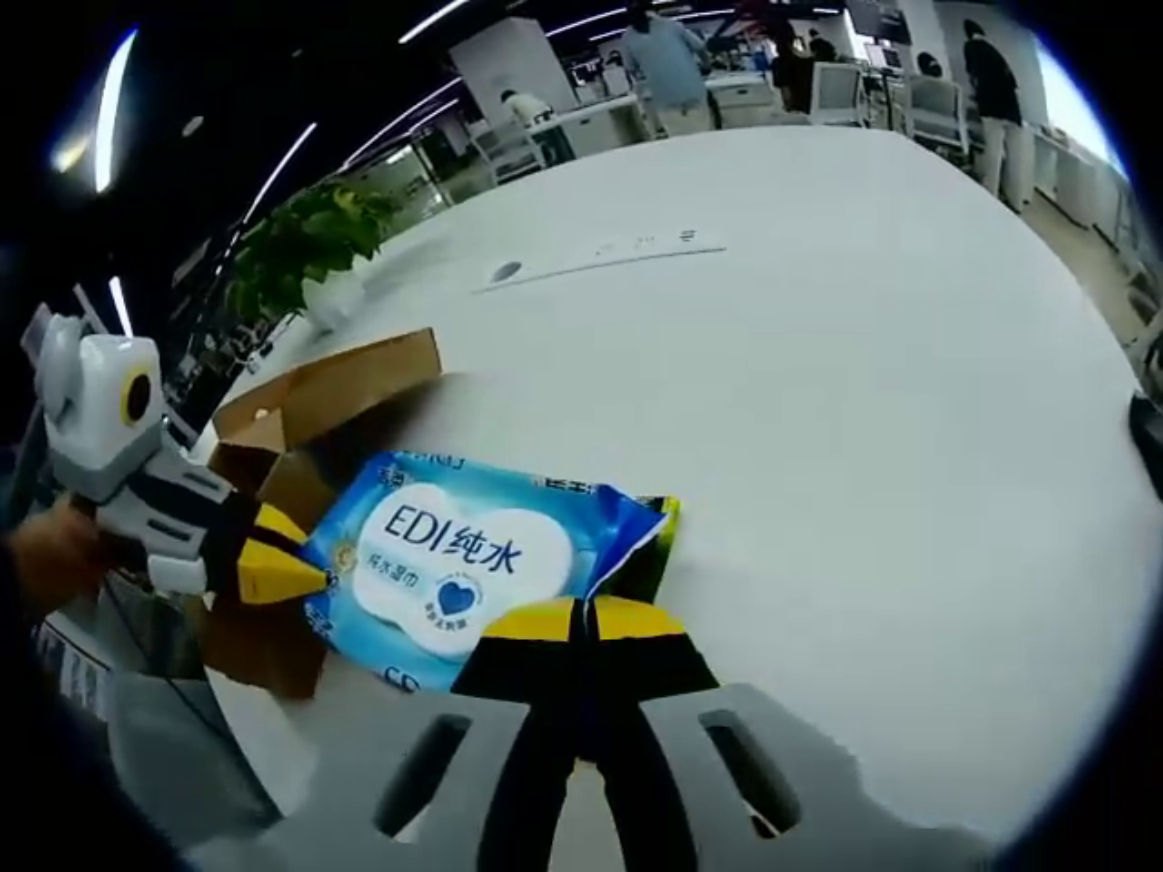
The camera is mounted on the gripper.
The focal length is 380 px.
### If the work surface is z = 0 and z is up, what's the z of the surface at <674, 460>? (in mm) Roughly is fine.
Roughly 0 millimeters.

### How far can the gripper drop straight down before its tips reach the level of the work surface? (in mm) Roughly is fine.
Roughly 35 millimeters.

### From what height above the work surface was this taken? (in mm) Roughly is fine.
Roughly 164 millimeters.

